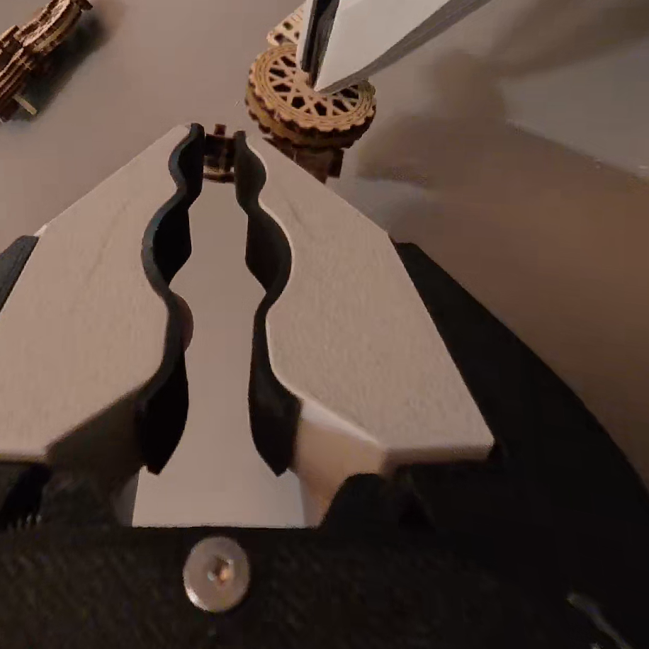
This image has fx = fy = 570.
> From the camera, how far is the spoked wooden wheel at [306, 101]?
0.134 m
> Depth reading at point [195, 129]?
0.118 m
> Is distance camera to point [93, 604] smaller than 0.038 m?
No
> Can you see whether point [212, 220] or point [305, 470] is farther from the camera?
Point [212, 220]
> Distance from camera: which is greater, point [384, 1] or point [422, 421]?
Point [384, 1]
> distance from the spoked wooden wheel at [306, 101] to point [195, 129]?
0.031 m
> Judging from the image, how far is point [422, 421] from point [305, 470]?
0.018 m
> How far does point [212, 220] sit from point [450, 329]?
0.133 m
